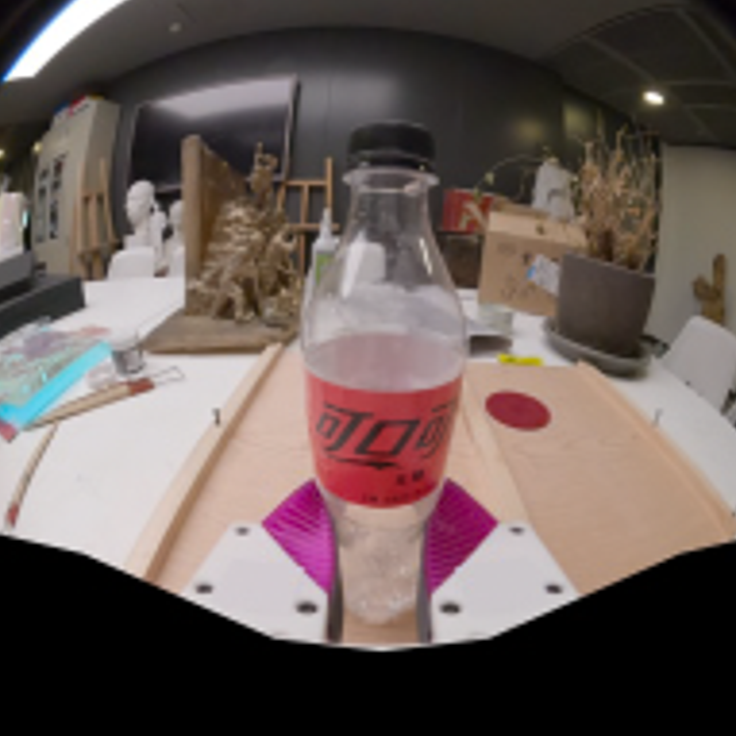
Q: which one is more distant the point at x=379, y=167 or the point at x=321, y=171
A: the point at x=321, y=171
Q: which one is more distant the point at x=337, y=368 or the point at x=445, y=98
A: the point at x=445, y=98
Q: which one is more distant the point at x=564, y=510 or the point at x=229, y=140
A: the point at x=229, y=140
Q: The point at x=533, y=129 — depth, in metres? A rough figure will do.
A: 2.0 m
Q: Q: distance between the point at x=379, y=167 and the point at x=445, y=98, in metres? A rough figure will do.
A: 2.8 m
